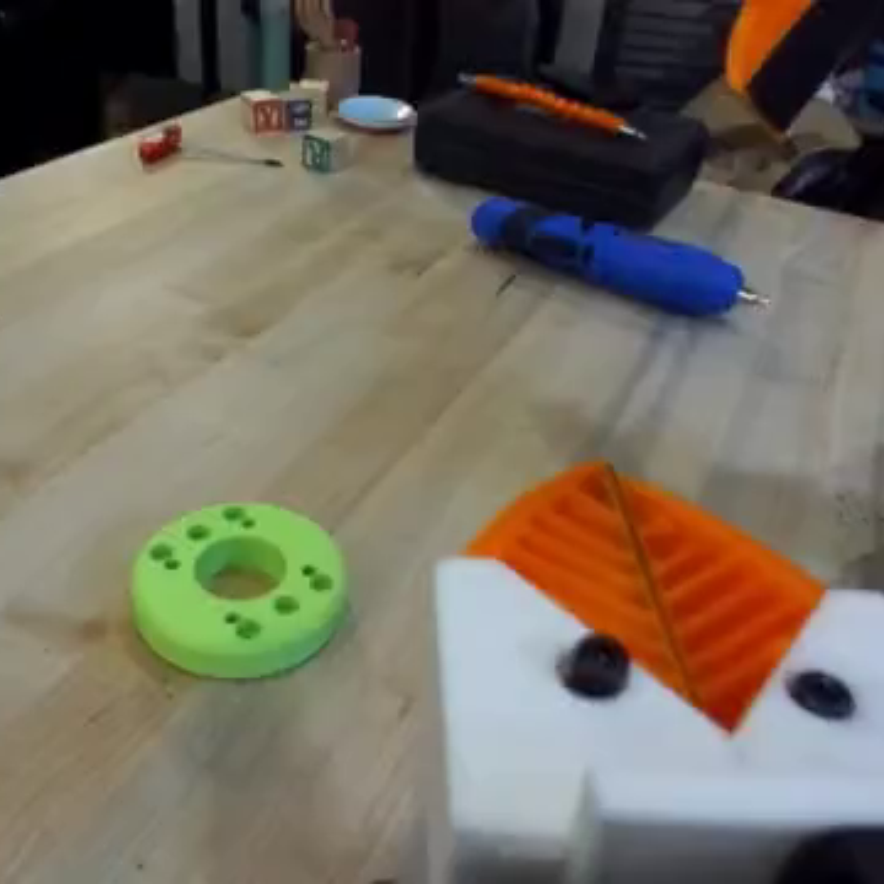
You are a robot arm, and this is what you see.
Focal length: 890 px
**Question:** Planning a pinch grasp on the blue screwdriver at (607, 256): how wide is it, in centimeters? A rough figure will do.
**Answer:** 5 cm or so.

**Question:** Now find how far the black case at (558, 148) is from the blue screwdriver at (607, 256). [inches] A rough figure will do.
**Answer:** About 6 in.

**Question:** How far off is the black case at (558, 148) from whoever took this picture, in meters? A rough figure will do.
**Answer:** The black case at (558, 148) sits about 0.75 m away.

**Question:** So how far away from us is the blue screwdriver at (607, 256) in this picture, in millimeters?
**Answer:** Close to 649 mm.

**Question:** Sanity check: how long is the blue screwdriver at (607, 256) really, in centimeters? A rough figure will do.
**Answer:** I'd say 23 cm.

